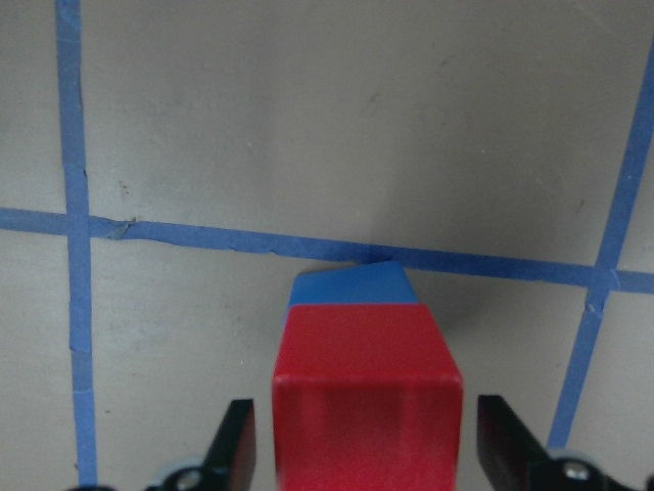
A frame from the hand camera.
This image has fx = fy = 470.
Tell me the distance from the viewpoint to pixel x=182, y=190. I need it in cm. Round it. Around 21 cm
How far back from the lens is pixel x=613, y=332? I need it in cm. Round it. Around 22 cm
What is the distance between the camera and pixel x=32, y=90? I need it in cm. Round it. Around 20 cm
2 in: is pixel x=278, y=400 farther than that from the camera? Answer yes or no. Yes
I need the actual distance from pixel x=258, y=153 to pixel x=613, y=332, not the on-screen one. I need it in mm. Around 185 mm
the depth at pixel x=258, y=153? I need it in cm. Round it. Around 20 cm
